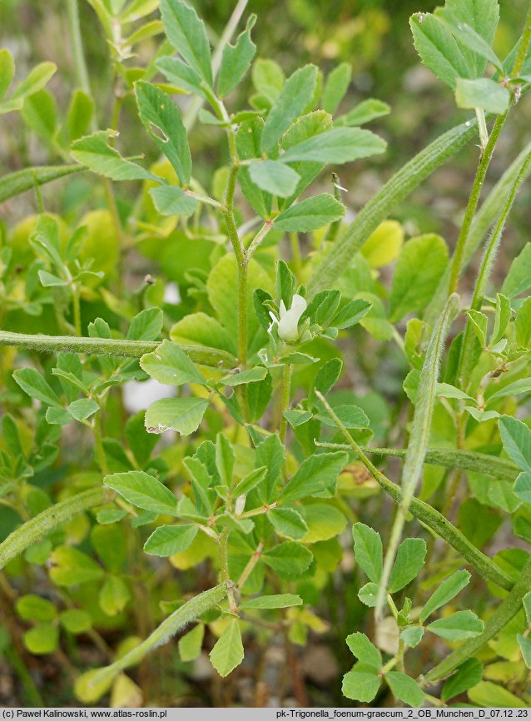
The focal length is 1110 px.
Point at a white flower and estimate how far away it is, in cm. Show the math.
Location: (291, 319)
Edges: (285, 340), (298, 295)
Size in the image = sqrt((298 - 285)^2 + (340 - 295)^2) = 47 px
Physical size ≈ 1.4 cm
Depth = focal length * physical size / size in the image = 1110 * 1.4 / 47 = 33.1 cm
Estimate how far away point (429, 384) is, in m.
0.315
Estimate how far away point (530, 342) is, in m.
0.343
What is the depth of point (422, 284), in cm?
39.8
